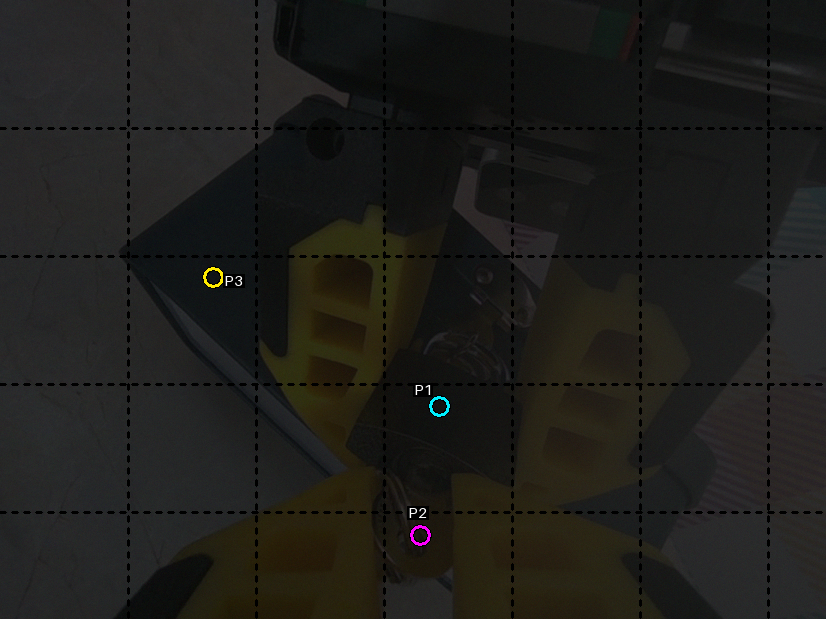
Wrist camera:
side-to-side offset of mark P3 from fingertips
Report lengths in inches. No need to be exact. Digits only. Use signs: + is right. -2
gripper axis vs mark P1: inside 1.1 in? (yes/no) Yes
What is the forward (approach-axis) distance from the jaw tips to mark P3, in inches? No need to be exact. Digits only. 2
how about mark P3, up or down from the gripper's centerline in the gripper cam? up
